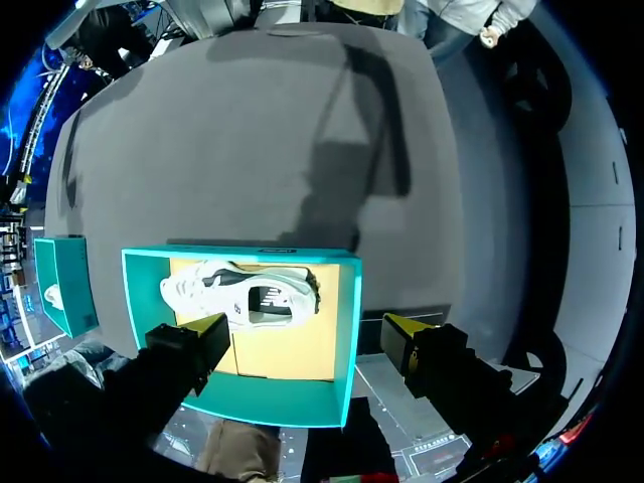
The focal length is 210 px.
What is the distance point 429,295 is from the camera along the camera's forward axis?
394 millimetres

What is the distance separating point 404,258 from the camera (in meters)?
0.388

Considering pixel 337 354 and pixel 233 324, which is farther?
pixel 337 354

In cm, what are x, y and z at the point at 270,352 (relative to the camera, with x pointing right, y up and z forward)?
(-9.2, -22.8, 38.6)

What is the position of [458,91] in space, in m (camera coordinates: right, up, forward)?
(0.392, 0.410, 0.373)

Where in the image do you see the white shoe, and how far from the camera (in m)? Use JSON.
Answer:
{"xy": [242, 294], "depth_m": 0.279}

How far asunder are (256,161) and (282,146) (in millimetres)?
57

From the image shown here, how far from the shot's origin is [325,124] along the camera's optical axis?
1.225ft

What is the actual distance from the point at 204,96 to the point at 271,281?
1.464 feet

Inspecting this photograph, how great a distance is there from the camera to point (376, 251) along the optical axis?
1.268 ft

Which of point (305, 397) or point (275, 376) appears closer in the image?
point (305, 397)

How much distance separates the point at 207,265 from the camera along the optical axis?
1.105 ft

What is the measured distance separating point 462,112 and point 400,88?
0.184m

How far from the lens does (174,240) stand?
378 millimetres

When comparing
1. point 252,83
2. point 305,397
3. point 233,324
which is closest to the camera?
point 233,324

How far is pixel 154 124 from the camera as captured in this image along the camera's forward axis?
363 mm

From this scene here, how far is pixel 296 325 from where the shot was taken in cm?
27.2

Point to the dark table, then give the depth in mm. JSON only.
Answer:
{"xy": [252, 131], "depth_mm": 371}

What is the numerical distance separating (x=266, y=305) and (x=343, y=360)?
15.6cm
